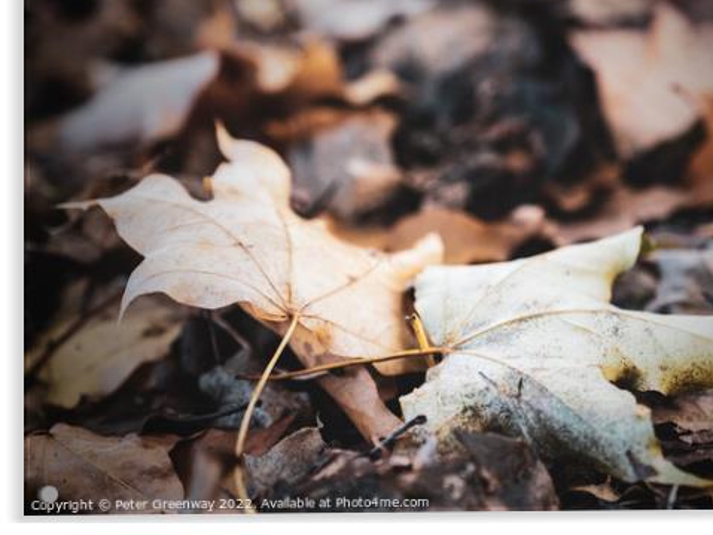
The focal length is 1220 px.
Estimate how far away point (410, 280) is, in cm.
36.8
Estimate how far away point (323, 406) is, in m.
0.362
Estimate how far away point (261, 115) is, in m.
0.376
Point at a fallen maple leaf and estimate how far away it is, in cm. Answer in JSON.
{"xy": [569, 356], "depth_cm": 35.5}
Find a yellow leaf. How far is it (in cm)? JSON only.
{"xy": [265, 257], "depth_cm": 36.1}
